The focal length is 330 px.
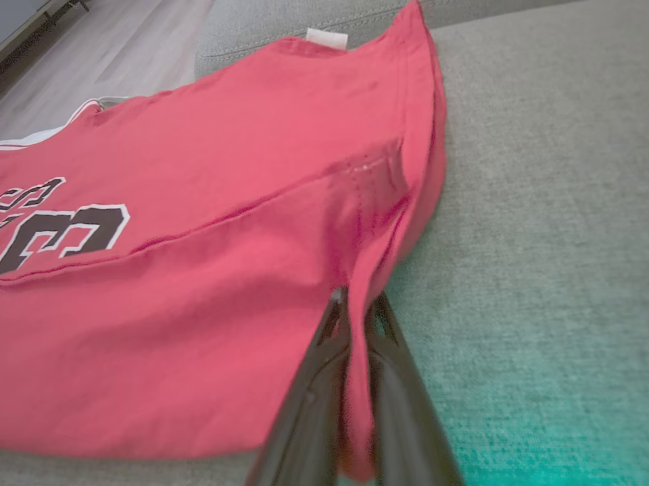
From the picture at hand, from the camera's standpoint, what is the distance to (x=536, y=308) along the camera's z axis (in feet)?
0.284

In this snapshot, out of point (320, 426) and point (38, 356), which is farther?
point (38, 356)

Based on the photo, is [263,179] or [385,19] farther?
[385,19]

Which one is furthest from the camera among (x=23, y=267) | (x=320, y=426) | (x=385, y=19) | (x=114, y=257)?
(x=385, y=19)

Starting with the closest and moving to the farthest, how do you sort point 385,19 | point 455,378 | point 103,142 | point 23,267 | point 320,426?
point 320,426, point 455,378, point 23,267, point 103,142, point 385,19

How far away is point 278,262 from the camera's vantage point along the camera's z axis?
0.346 ft

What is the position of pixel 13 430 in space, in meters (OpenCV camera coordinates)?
(-0.101, 0.061, 0.107)

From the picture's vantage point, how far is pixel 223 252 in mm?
120

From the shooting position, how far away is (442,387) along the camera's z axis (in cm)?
8.3

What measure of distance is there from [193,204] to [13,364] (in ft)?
0.283

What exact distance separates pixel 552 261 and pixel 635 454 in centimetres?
5.2

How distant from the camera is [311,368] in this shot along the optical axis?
0.233ft

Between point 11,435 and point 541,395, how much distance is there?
16.1 cm

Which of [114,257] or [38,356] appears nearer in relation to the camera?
[38,356]

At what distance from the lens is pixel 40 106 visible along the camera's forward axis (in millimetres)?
1552

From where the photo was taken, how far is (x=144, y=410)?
0.097 metres

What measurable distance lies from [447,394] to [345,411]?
3.0cm

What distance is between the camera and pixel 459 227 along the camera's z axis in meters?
0.108

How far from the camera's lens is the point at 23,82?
186.2cm

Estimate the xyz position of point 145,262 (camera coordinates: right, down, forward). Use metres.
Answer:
(-0.068, 0.008, 0.132)

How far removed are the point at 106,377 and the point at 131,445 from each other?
25mm

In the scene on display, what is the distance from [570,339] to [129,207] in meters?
0.183

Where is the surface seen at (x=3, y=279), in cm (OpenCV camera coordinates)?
(-14.6, 1.7, 15.8)
